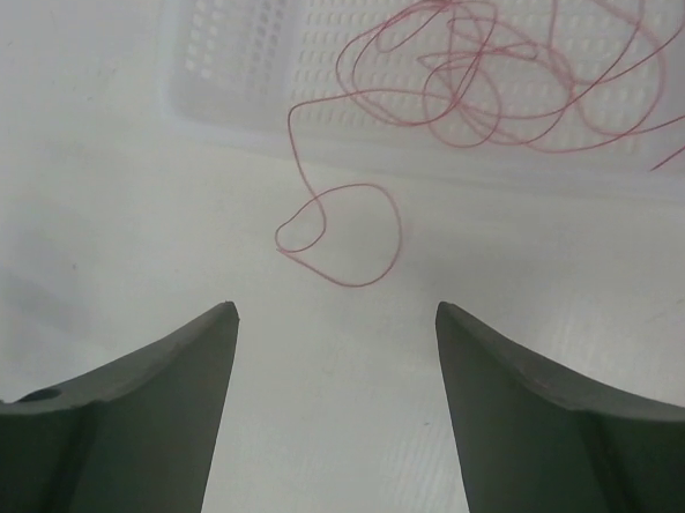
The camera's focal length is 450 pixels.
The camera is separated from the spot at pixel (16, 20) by 53.2cm.
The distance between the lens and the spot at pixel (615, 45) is 29.4cm.
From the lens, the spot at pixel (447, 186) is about 33.6cm away.
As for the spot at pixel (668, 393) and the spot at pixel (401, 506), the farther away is the spot at pixel (401, 506).
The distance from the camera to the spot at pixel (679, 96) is 27.7cm.
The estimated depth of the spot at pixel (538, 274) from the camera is 31.0cm.
